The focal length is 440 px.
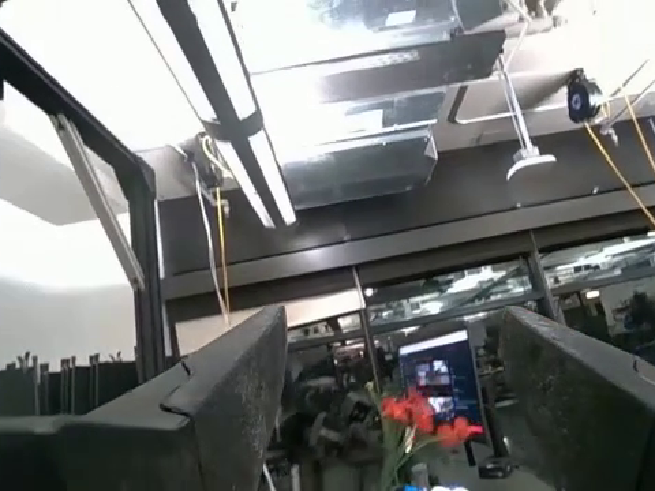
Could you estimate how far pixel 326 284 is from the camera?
3.611m

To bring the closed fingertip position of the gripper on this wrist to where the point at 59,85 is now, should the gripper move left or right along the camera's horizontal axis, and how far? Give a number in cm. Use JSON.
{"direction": "left", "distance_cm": 36.6}

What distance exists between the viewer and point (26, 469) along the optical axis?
0.037 metres

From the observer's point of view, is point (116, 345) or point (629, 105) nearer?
point (116, 345)

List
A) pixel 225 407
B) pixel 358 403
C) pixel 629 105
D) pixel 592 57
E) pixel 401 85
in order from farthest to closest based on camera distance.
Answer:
pixel 629 105 > pixel 592 57 > pixel 401 85 > pixel 358 403 > pixel 225 407

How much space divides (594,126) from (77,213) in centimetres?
439.6

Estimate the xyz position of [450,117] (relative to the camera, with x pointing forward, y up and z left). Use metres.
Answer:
(3.550, 1.047, -1.019)

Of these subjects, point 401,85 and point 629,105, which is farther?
point 629,105

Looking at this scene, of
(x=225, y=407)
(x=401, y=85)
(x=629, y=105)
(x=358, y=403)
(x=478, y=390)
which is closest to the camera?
(x=225, y=407)

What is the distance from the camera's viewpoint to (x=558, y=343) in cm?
7.9

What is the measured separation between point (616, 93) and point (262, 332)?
429.2cm

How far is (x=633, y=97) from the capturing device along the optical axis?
352.8 centimetres

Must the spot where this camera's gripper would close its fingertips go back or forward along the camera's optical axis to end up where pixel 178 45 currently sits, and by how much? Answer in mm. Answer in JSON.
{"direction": "forward", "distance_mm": 1080}

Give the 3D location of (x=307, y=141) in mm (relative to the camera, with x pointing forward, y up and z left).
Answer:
(2692, 633, 113)

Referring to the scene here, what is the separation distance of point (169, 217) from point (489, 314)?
9.123 feet

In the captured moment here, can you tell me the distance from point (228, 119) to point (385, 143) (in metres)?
1.539

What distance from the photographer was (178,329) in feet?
11.486

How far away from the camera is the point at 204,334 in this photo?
3.480 m

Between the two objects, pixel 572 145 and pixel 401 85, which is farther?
pixel 572 145

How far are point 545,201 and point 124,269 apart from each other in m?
3.740

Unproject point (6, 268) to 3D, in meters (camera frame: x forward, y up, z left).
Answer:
(2.842, -0.139, 1.972)

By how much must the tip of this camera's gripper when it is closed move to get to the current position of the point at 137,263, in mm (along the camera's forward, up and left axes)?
(666, -13, 341)

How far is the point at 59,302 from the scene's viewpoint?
9.834 ft

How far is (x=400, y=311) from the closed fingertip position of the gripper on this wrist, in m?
3.659

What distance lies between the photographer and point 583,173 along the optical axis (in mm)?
3768

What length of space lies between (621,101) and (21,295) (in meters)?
4.685

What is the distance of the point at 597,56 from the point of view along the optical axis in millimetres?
2994
